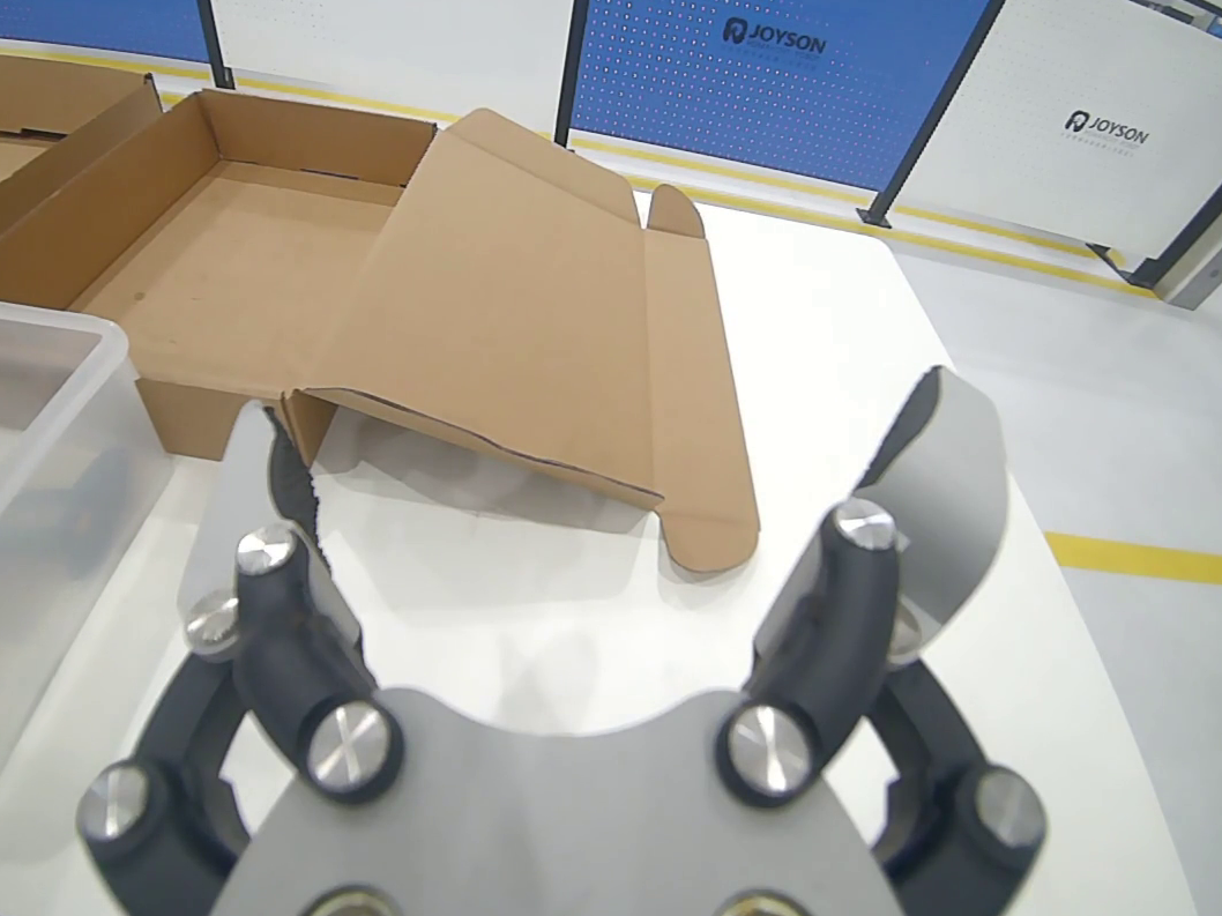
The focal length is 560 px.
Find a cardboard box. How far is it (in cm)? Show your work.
Position in the image: (497, 304)
Opposite edges: (31, 213), (730, 372)
Size in pixels = √((730 − 31)² + (372 − 213)²) = 717 px
Actual size ≈ 48.2 cm
Depth = focal length × actual size / size in pixels = 560 × 48.2 / 717 = 37.6 cm
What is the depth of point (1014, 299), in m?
2.12
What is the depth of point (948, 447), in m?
0.08
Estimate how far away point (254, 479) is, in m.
0.09
